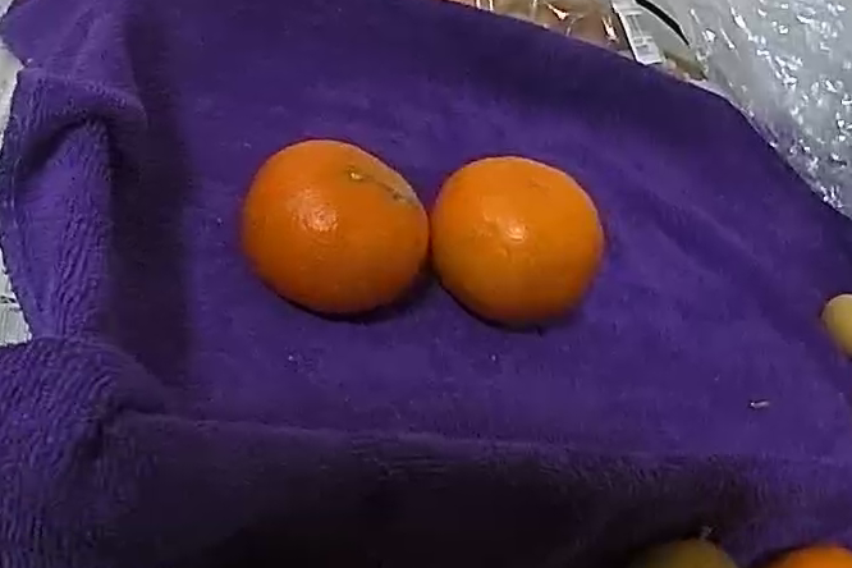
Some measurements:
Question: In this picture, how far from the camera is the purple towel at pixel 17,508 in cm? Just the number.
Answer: 9.4

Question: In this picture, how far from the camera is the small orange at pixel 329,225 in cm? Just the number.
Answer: 15.8

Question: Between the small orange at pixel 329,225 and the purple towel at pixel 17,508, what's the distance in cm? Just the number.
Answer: 9.0

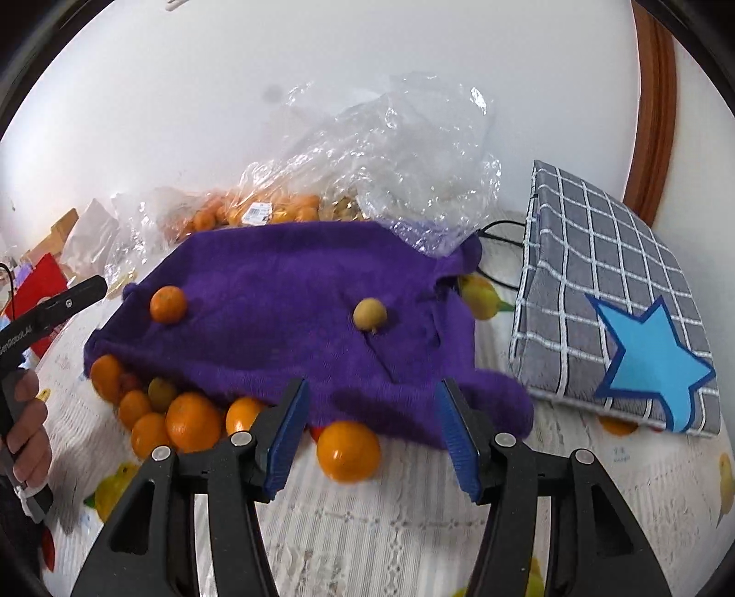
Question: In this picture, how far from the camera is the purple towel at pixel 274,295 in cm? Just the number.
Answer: 25.6

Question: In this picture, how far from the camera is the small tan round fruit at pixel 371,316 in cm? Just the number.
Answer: 20.4

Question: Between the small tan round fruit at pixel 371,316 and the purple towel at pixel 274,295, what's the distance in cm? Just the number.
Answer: 10.7

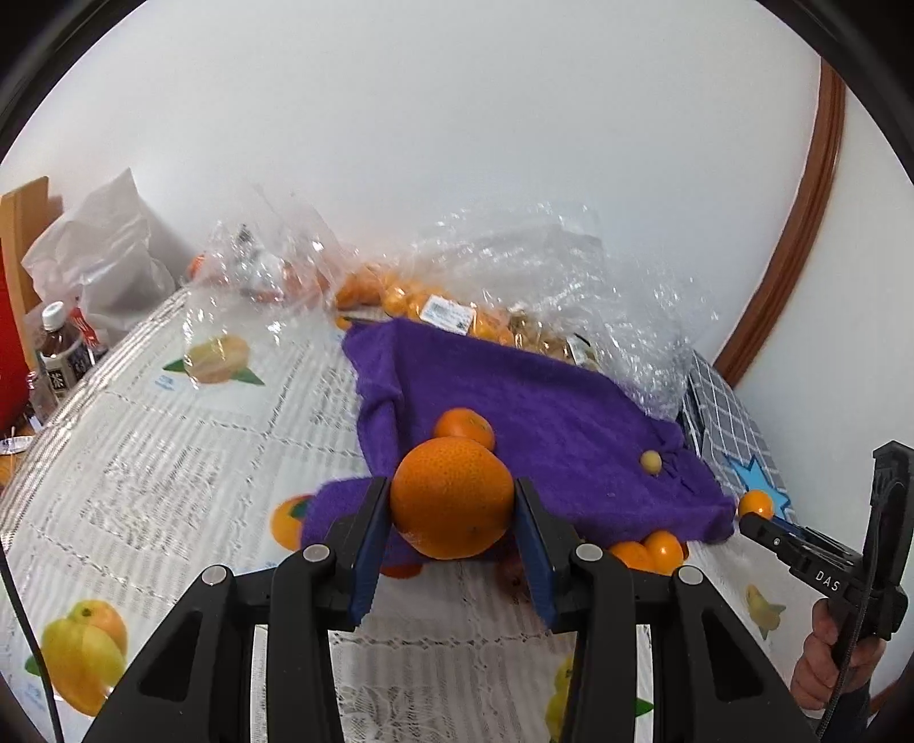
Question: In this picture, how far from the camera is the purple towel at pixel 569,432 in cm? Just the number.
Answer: 32.2

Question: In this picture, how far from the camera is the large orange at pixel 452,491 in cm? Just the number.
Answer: 10.0

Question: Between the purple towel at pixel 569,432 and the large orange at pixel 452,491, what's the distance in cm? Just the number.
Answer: 24.9

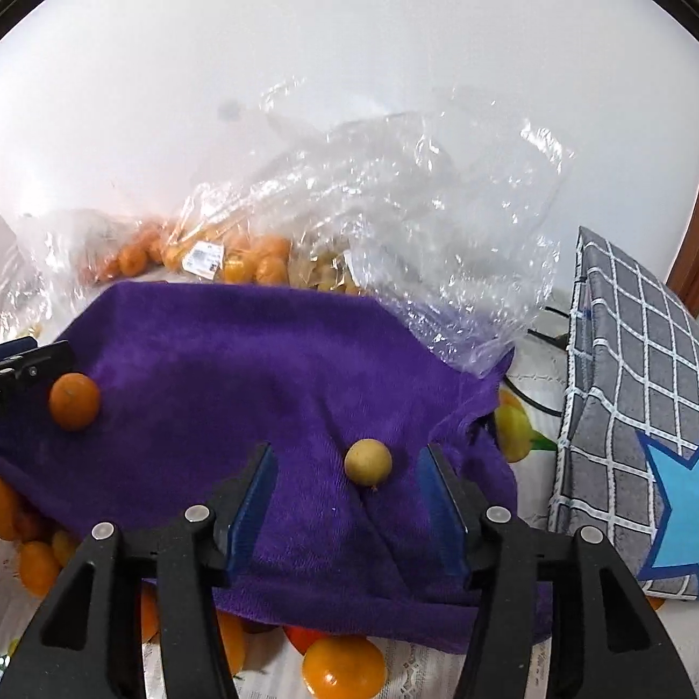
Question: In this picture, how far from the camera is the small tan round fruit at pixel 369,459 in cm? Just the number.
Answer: 15.8

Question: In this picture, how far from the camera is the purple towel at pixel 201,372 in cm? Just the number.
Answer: 22.4

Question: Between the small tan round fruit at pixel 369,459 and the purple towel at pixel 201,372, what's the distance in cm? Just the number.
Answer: 14.0

